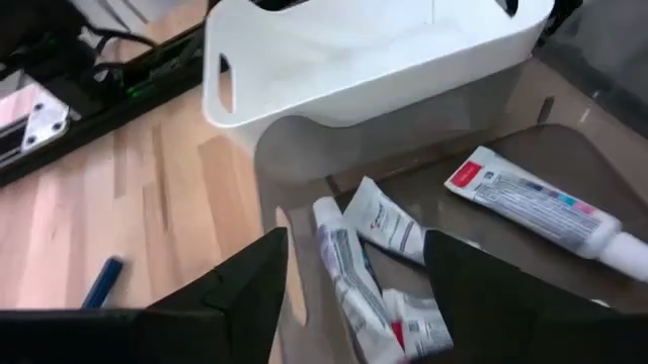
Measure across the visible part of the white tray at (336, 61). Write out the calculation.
Actual span ≈ 16.5 cm
Edge pixels: (204, 76), (484, 76)
Span in the image = 484 - 204 = 280 px
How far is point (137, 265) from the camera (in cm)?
24.9
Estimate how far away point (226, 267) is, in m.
0.076
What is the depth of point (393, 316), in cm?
15.6
